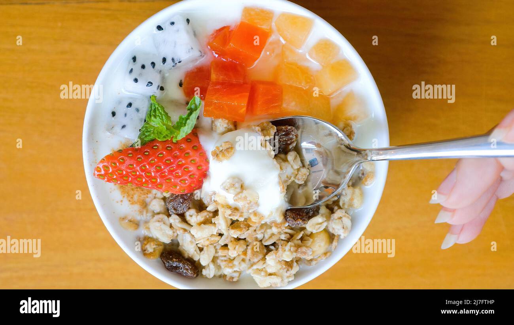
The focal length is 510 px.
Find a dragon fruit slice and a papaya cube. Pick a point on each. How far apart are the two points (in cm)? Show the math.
Dragon fruit slice: at (176, 42), depth ≈ 23.2 cm
Papaya cube: at (226, 101), depth ≈ 22.9 cm
Gap across the image ≈ 3.5 cm
Depth gap = 23.2 - 22.9 = 0.3 cm
Total distance = sqrt(gap across the image^2 + depth gap^2) = sqrt(3.5^2 + 0.3^2) = 3.5 cm
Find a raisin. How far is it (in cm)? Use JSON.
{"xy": [179, 264], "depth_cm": 23.6}
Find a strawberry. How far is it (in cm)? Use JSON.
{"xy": [158, 165], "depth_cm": 22.3}
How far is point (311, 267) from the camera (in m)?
0.239
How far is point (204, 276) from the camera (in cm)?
24.2
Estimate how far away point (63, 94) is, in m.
0.267
